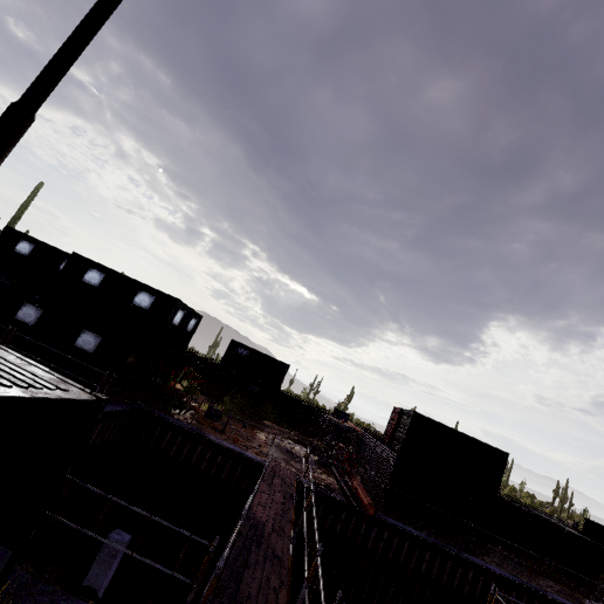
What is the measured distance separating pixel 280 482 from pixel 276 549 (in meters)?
5.94

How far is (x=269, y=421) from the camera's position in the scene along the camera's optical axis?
1286 inches

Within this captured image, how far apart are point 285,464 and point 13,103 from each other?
1743 cm

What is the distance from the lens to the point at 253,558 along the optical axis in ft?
27.1

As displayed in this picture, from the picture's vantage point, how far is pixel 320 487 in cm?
1701

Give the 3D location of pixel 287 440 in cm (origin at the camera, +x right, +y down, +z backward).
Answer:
(-91, 994, -2689)

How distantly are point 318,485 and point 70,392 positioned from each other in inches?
599

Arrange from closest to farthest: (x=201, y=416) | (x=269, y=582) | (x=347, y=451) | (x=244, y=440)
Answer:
(x=269, y=582) → (x=244, y=440) → (x=201, y=416) → (x=347, y=451)

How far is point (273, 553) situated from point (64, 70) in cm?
1043

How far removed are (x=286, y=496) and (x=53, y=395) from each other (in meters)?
11.3

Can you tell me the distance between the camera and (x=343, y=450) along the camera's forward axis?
84.0 ft

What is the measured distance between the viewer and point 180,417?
62.8ft

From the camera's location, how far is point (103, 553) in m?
13.0

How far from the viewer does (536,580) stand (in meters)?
17.7

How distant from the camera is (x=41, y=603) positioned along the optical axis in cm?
502

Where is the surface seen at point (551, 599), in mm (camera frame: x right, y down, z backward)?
(10925, 13015, -15704)

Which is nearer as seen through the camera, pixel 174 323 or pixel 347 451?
pixel 174 323

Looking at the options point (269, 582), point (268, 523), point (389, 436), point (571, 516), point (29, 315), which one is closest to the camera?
point (269, 582)

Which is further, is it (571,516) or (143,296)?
(571,516)

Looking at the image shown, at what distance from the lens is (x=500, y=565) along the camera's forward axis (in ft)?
57.2

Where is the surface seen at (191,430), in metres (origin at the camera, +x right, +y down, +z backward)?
(-4.97, 5.92, -17.64)

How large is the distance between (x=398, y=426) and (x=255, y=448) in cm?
1025

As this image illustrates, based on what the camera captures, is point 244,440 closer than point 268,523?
No
